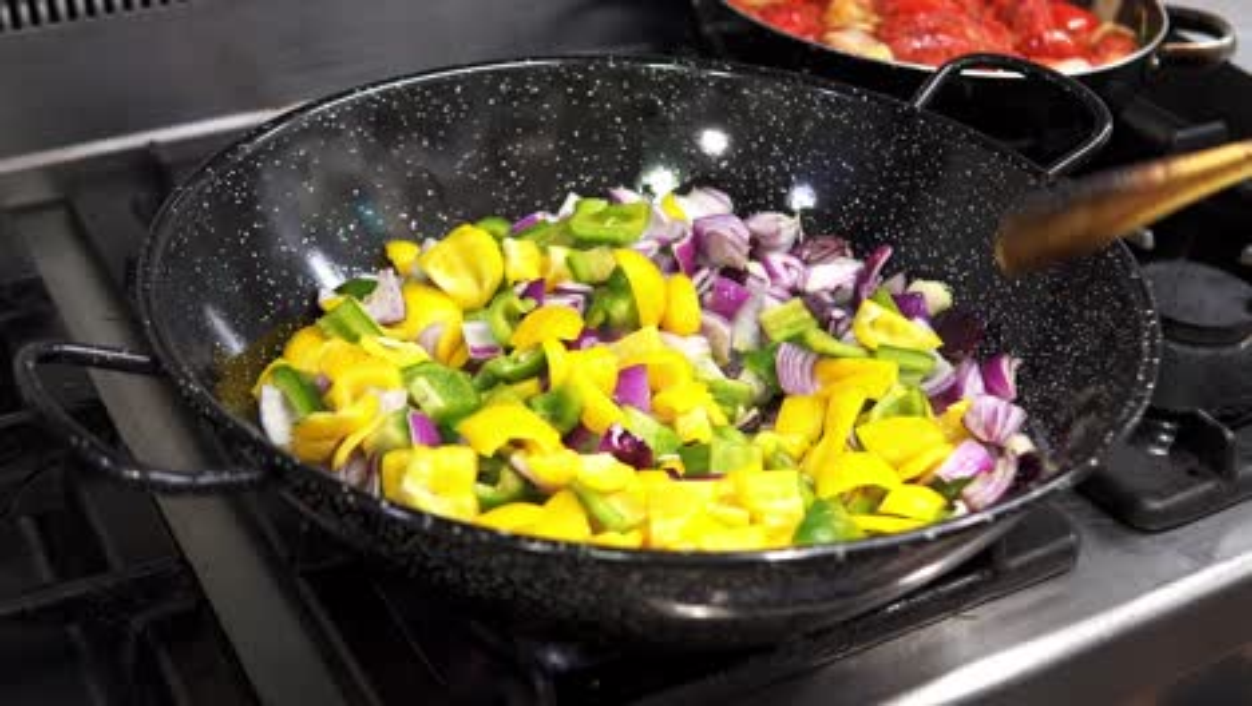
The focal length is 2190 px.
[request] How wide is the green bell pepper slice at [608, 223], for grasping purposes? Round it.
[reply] 2 cm.
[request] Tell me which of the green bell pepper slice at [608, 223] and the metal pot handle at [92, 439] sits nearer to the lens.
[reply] The metal pot handle.
